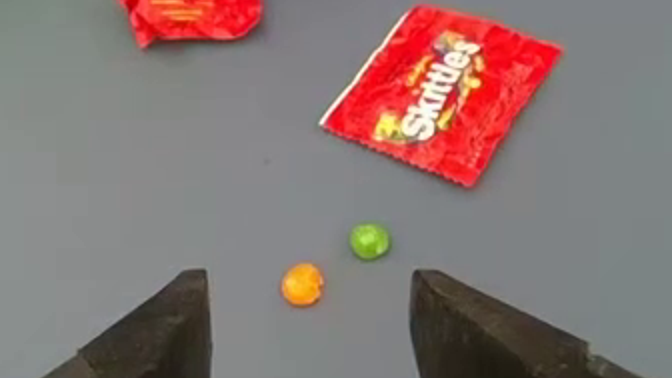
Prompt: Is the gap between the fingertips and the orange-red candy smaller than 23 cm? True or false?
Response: True

